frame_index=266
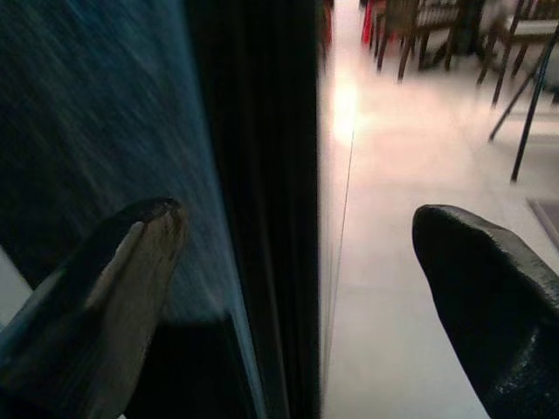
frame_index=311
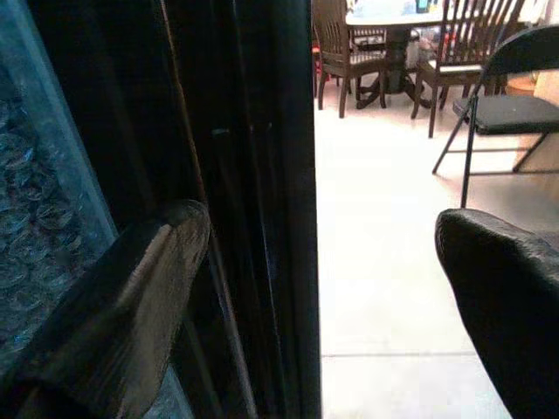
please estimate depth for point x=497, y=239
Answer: 0.076 meters
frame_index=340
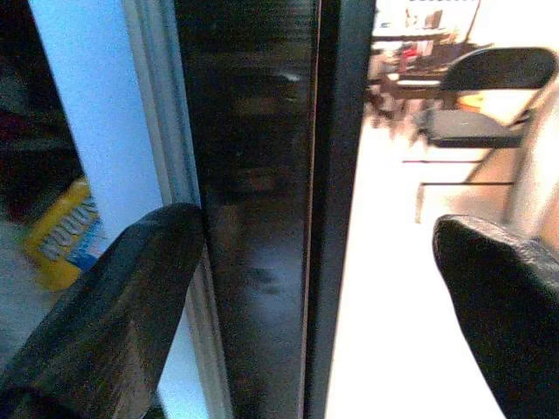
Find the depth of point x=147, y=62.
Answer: 0.079 meters
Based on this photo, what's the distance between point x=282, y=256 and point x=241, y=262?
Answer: 0.012 meters
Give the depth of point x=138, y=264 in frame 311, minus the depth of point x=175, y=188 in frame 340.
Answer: -0.032 meters
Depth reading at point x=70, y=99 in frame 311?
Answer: 0.099 meters
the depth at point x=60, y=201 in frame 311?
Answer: 0.108 meters
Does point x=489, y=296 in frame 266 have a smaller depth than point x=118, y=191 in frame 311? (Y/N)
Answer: Y
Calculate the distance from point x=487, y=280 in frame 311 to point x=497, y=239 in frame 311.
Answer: 0.009 meters
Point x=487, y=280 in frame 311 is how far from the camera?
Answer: 0.077 meters
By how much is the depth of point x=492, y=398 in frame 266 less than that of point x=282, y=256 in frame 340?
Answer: 0.040 meters
